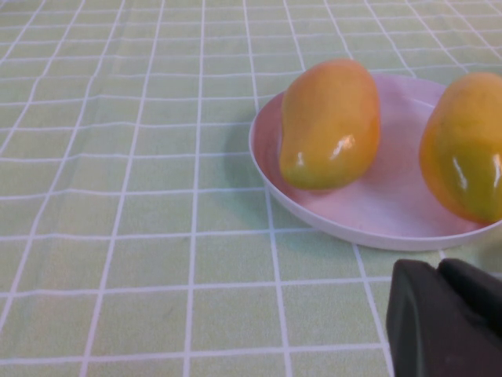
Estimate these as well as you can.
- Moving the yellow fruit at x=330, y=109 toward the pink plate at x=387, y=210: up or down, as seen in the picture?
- down
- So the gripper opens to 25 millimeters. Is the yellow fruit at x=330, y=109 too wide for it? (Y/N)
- Y
